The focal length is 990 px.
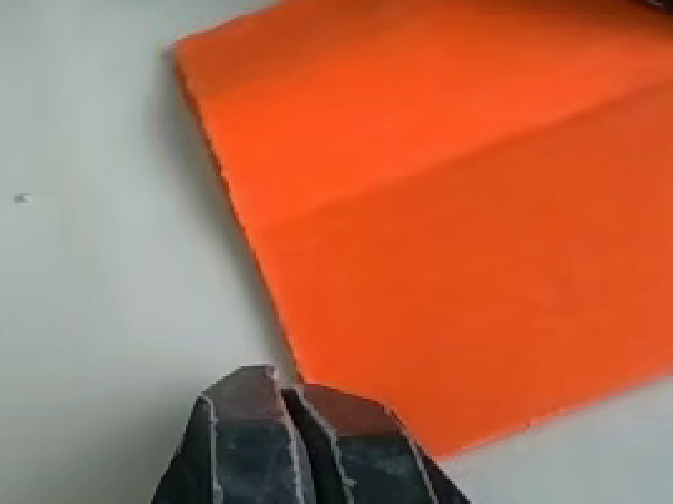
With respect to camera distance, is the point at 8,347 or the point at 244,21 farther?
the point at 244,21

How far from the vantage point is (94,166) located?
0.433 ft

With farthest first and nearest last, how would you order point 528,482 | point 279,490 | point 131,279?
point 131,279
point 528,482
point 279,490

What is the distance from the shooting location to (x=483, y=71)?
12.9 centimetres

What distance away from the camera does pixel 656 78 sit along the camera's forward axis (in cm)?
12.3

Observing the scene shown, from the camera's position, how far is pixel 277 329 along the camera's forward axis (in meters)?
0.112

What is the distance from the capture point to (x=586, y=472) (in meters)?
0.098

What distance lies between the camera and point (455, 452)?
10.0cm

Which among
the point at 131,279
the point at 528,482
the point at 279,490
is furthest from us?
the point at 131,279

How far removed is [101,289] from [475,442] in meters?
0.049

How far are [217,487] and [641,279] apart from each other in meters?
0.058

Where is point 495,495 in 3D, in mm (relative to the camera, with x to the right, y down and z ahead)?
(15, 24, 98)

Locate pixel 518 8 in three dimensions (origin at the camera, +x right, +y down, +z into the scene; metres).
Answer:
(0.023, -0.032, 0.134)

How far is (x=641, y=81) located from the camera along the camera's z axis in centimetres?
12.3

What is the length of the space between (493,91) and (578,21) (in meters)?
0.015

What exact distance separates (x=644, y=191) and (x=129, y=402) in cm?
6.2

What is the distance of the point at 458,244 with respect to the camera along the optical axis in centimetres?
11.4

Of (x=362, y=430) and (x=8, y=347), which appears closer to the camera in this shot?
(x=362, y=430)

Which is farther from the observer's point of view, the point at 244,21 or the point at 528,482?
the point at 244,21

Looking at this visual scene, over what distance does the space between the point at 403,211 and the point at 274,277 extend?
0.056 ft

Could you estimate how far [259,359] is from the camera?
11.0 centimetres

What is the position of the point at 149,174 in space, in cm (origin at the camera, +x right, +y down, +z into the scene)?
(-2.5, -1.0, 12.9)

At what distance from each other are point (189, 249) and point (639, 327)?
0.171 ft
